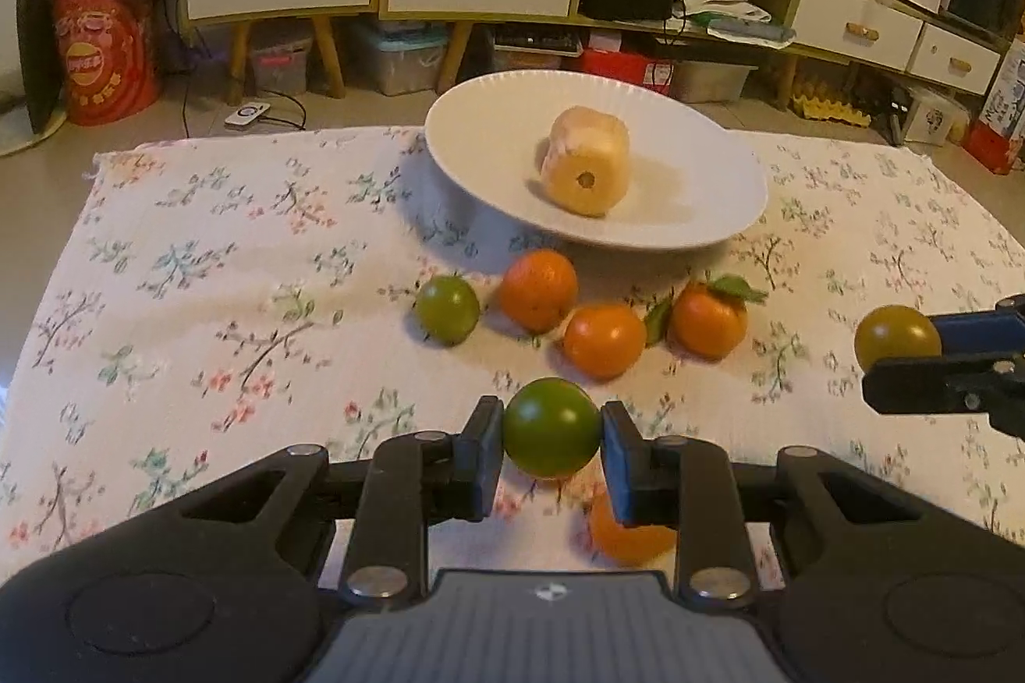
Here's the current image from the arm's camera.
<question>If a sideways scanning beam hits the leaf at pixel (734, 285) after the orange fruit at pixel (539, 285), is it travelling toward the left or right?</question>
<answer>right</answer>
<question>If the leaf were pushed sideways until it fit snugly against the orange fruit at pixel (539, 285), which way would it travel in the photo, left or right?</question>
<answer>left</answer>
